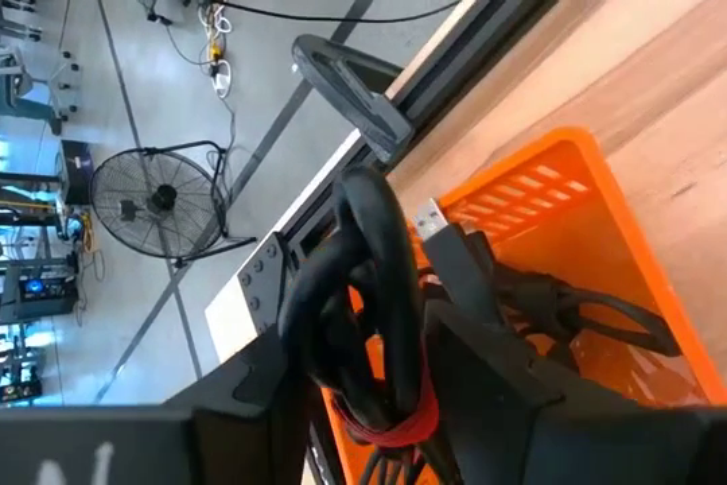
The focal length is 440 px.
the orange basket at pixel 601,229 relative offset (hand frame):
9.5 centimeters right, 0.3 centimeters up, 6.7 centimeters forward.
